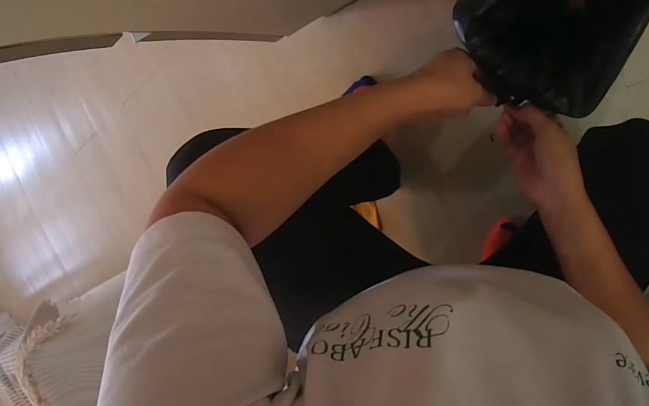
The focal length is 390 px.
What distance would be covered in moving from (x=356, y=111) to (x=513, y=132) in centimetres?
20.6

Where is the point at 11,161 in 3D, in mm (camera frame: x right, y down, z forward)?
(-1202, -203, 1161)

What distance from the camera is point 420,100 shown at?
32.6 cm

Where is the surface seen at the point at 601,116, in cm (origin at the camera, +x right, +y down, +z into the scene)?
(49.5, -17.0, 56.5)

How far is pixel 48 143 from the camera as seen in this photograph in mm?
1060

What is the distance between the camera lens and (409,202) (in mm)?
764

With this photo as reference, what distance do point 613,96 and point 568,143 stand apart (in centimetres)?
37.0

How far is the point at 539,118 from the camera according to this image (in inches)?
13.53

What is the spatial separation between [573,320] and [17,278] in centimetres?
213.5

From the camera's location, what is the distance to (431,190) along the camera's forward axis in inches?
29.17

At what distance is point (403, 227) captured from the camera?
2.578 ft

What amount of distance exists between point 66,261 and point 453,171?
4.645 feet

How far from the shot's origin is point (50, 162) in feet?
3.56

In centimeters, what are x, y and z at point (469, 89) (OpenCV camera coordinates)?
(13.4, -10.8, 33.8)

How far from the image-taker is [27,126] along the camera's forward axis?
3.462 feet

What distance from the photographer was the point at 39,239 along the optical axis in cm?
129.7
